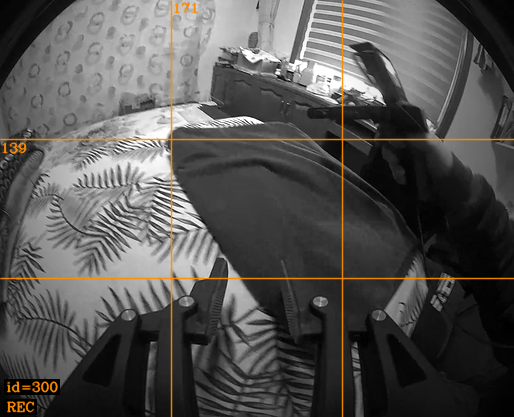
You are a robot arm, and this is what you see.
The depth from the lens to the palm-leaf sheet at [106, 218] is 178 mm.
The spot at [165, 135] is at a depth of 319 mm.
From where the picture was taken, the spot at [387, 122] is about 175 mm away.
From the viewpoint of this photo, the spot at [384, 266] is 170 mm away.
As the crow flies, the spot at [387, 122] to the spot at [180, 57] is 2095 mm.
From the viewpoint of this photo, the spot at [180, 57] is 1399 mm away.
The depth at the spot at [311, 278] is 157 mm.
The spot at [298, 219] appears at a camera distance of 192 mm.
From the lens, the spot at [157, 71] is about 1378 mm away.
